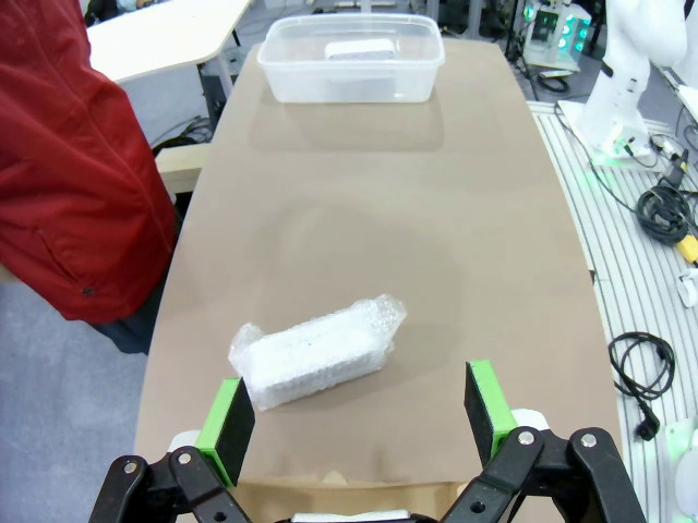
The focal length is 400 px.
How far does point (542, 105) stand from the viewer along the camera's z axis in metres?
0.908

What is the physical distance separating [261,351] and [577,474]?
335 mm

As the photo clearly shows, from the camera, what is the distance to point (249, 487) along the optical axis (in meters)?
0.384

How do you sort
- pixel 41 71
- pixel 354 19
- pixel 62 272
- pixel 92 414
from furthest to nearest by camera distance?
pixel 92 414, pixel 354 19, pixel 62 272, pixel 41 71

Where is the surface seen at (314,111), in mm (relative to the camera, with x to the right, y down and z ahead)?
(-70, -288, 686)

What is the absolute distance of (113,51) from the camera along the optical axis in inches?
37.61

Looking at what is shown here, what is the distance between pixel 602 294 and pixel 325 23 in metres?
0.758

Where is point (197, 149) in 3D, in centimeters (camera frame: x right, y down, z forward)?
(-70.4, -54.1, 165.6)

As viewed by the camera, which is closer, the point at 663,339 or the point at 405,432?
the point at 405,432

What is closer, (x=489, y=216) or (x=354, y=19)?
(x=489, y=216)

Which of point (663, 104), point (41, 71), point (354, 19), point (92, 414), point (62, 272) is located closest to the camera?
point (41, 71)

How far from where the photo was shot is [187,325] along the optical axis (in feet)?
1.587

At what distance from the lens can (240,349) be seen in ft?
1.245

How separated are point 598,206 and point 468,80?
0.384m

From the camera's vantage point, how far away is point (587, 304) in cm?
47.4

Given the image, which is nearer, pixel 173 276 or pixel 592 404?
pixel 592 404

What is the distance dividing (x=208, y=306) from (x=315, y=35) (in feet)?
1.957

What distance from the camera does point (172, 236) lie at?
72.8 centimetres

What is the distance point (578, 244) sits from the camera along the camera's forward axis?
523 mm

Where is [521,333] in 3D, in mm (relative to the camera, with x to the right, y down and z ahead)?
(211, 82, 461)

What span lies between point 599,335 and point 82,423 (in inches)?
68.53

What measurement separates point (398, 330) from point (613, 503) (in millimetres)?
408

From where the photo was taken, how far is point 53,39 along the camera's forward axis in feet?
1.148
